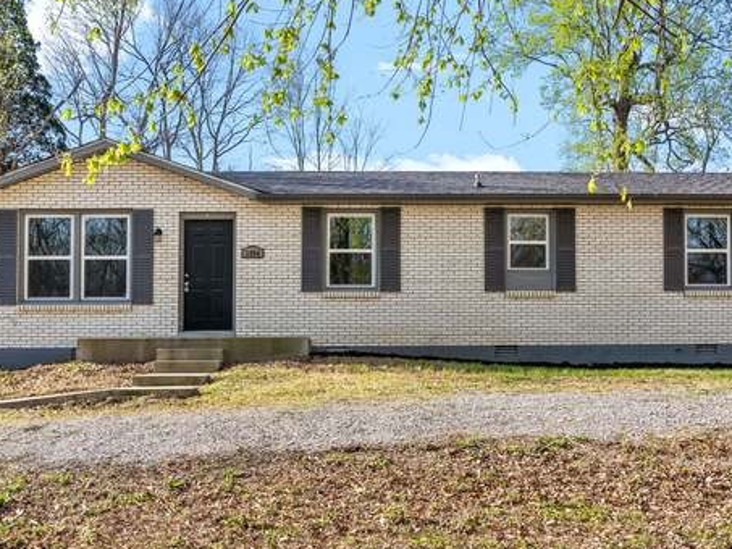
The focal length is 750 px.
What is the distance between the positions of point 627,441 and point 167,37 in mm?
24434

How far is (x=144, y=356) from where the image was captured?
1216 cm

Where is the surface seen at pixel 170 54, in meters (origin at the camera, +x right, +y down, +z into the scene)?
(-6.80, -7.66, 26.03)

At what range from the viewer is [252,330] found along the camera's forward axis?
1283cm

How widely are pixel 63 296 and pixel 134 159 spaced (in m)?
2.63

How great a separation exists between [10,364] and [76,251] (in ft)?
7.21

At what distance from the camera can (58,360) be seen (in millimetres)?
12525

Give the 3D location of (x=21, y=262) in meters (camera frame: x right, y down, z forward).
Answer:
(-5.81, -0.20, 12.58)

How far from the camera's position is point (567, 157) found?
91.8ft

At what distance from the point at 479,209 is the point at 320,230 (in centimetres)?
279

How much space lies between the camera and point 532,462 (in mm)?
5586

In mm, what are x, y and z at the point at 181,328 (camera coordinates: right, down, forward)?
(-3161, 930, 12787)

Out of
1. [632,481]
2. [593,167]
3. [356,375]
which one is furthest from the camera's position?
[593,167]

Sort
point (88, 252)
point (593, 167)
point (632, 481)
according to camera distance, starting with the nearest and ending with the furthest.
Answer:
point (632, 481) < point (88, 252) < point (593, 167)

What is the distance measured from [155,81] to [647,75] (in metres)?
18.6

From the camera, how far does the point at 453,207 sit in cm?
1303

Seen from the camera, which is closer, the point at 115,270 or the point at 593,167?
the point at 115,270

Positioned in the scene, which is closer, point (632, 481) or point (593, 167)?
point (632, 481)

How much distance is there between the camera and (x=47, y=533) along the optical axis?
174 inches

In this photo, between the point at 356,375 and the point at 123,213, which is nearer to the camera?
the point at 356,375

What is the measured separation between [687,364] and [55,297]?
35.9 ft

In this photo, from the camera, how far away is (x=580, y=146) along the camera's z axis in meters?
26.1

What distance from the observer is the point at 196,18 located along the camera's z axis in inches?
1053
